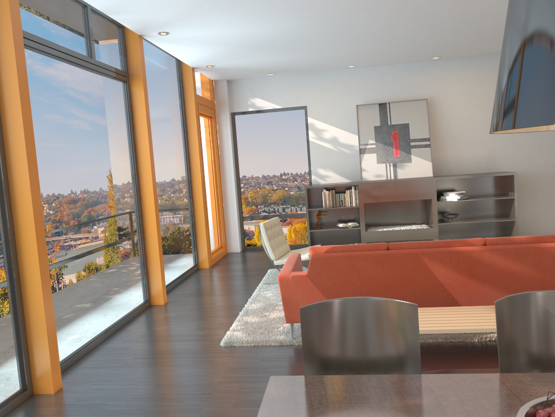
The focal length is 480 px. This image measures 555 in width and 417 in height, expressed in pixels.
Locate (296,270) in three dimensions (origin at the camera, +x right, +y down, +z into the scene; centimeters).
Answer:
(18, 61, 450)

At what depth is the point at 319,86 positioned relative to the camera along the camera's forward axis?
8.59m

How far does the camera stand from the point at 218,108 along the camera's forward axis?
8.73 metres

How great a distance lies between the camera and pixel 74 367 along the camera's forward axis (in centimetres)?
402

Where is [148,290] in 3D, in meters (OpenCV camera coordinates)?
(-1.53, 1.02, 5.71)

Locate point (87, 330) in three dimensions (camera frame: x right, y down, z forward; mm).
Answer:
(-1741, 1154, 4405)

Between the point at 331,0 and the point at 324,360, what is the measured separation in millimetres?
3876

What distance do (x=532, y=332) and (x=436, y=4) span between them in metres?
4.23

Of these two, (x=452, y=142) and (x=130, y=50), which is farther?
(x=452, y=142)

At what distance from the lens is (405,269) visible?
3.89 meters

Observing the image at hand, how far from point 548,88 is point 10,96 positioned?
344 cm

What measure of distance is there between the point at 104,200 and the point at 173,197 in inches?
78.6

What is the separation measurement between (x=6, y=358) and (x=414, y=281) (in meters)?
3.09

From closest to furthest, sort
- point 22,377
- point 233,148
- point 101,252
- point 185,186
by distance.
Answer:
point 22,377 → point 101,252 → point 185,186 → point 233,148

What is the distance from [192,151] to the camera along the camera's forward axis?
7526mm

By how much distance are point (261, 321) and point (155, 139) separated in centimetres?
292

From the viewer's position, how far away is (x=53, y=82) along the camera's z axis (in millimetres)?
4110

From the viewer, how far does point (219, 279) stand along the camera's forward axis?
6842 millimetres

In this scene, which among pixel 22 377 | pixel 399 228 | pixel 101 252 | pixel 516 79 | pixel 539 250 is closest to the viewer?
pixel 516 79

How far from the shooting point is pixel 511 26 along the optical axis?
116 centimetres

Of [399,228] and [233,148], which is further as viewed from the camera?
[233,148]

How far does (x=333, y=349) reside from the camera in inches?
80.6

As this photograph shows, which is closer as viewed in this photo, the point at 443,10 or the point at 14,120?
the point at 14,120
